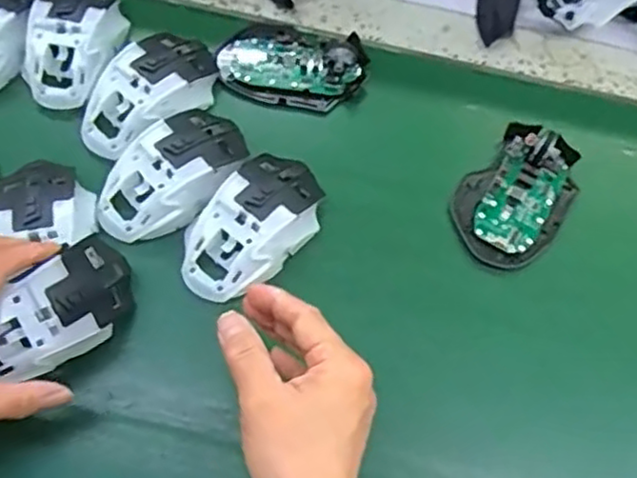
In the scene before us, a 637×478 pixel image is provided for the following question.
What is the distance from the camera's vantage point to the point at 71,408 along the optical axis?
0.43 m

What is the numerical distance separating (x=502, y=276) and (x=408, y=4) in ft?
0.83

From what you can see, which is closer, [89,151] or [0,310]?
[0,310]

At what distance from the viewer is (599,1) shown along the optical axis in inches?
23.41

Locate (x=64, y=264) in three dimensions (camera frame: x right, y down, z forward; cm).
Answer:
(-15.0, 1.5, 40.6)

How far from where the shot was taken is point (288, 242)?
0.47 meters

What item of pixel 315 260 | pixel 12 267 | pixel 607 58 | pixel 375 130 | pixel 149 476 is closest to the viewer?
pixel 12 267

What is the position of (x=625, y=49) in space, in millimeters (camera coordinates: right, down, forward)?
(255, -158, 593)

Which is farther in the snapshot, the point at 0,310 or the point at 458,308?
the point at 458,308

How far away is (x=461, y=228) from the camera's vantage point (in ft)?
1.65

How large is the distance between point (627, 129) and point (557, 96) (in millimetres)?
59

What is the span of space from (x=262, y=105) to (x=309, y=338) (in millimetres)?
244

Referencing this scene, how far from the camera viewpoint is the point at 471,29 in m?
0.59

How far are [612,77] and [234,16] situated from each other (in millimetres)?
312

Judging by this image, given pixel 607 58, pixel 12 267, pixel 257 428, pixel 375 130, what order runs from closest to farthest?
pixel 257 428 → pixel 12 267 → pixel 375 130 → pixel 607 58

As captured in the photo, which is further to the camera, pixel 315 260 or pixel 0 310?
pixel 315 260

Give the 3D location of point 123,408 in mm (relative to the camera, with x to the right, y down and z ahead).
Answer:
(-124, 108, 439)

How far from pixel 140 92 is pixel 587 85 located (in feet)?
1.16

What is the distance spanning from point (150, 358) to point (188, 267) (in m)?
0.07

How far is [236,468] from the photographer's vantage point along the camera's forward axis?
16.76 inches

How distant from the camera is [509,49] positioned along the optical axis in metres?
0.57

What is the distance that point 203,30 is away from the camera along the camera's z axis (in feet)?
1.81

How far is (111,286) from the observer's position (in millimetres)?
429
